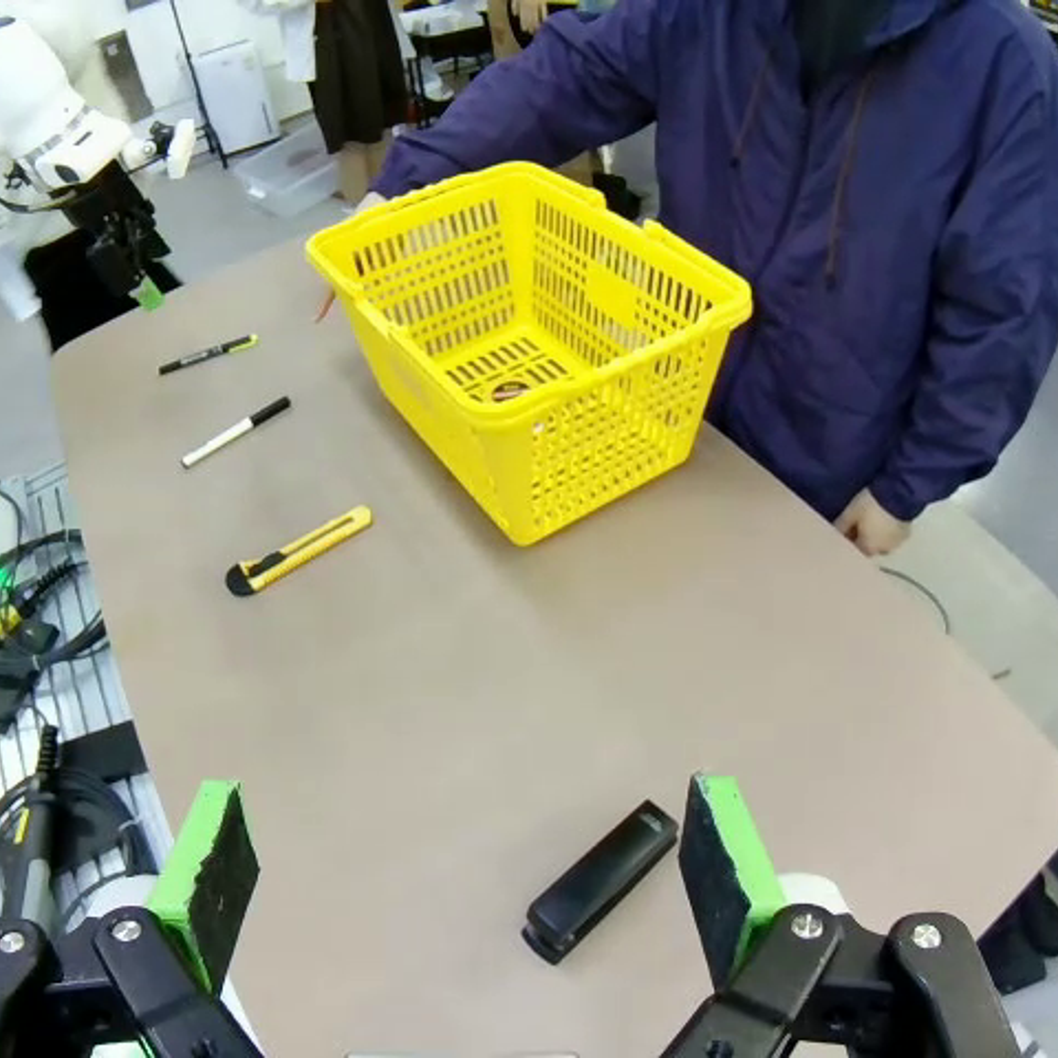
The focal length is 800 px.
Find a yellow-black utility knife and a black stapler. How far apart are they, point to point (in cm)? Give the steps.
Yellow-black utility knife: at (298, 554), depth ≈ 70.6 cm
Black stapler: at (600, 880), depth ≈ 45.6 cm
Offset across the image ≈ 30.2 cm
Depth offset = 70.6 - 45.6 = 25.0 cm
Straight-line distance = √(offset across the image² + depth offset²) = √(30.2² + 25.0²) = 39.2 cm
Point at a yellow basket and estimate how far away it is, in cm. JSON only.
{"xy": [523, 331], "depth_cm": 86.8}
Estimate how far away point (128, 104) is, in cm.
356.6
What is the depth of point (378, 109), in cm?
213.6
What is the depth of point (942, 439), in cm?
60.7
